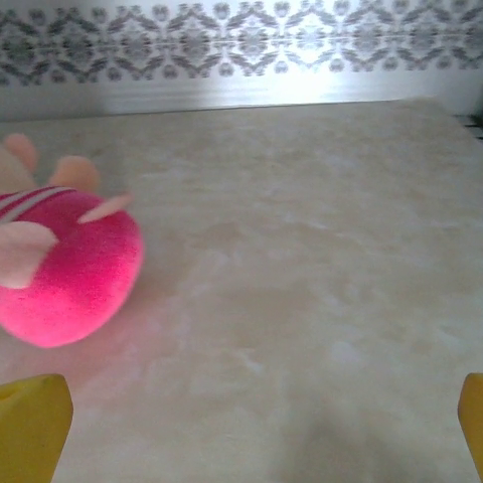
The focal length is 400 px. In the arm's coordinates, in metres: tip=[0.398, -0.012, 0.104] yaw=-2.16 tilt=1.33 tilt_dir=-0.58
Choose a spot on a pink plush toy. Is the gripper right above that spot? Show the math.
Pink plush toy: pixel (53, 273)
Going straight down, the gripper lands: below the image
Offset right in the image ≈ -0.097 m
Offset up in the image ≈ 0.080 m
Image right, in the arm's axes = (cos(yaw), sin(yaw)) = (cos(-2.16), sin(-2.16)) = (-0.556, -0.831)
Image up, in the arm's axes = (-sin(yaw), cos(yaw)) = (0.831, -0.556)
Move = offset right × image right + offset up × image up = -0.097 × (-0.556, -0.831) + 0.080 × (0.831, -0.556) = (0.120, 0.036) m
New position = tip + move = (0.398, -0.012) + (0.120, 0.036) = (0.518, 0.024) m
Distance to move = √(0.120² + 0.036²) = 0.125 m
Lined up (within 0.02 m)? 0.125 ≥ 0.02, so no
